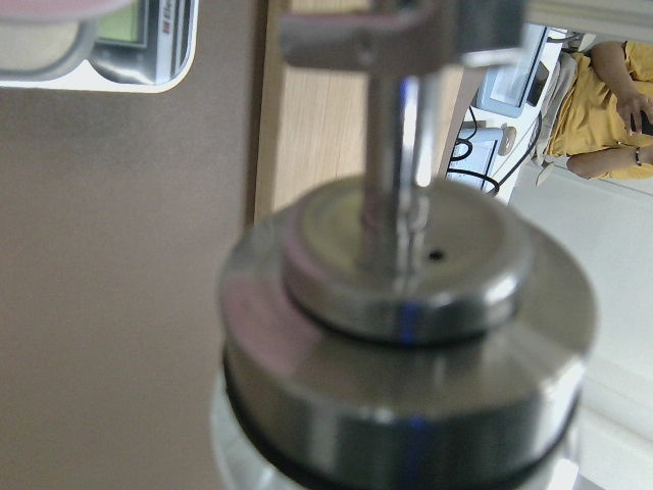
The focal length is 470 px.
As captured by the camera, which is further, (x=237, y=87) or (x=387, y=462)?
(x=237, y=87)

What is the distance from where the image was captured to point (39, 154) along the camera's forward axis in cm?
19.8

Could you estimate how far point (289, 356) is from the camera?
0.345ft

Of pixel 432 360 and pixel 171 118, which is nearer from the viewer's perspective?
pixel 432 360

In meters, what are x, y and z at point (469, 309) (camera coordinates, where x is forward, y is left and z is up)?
(0.106, -0.032, -0.015)

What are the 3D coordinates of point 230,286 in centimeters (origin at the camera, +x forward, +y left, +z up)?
(12.7, 2.6, -1.2)

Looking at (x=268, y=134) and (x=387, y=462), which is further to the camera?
(x=268, y=134)

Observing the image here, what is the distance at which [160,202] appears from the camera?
254mm

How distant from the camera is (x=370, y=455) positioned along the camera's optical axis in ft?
0.318

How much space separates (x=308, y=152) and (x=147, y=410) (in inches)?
7.90

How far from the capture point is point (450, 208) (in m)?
0.134

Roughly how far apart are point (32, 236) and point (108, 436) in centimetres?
14.9

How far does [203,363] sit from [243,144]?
16.0 cm

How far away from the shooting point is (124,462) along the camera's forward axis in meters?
0.314

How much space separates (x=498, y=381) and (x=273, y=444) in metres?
0.053

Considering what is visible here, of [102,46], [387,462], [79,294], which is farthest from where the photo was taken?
[79,294]

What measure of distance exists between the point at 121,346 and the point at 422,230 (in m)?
0.216

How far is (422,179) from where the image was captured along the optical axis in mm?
114

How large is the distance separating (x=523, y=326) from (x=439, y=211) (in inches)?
1.51

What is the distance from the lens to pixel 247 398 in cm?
11.2

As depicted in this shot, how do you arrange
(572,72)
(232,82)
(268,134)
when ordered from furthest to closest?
(572,72) → (268,134) → (232,82)

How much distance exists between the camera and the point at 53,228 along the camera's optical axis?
8.44 inches

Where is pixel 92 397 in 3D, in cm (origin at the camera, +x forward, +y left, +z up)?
(27.1, 13.5, -8.9)
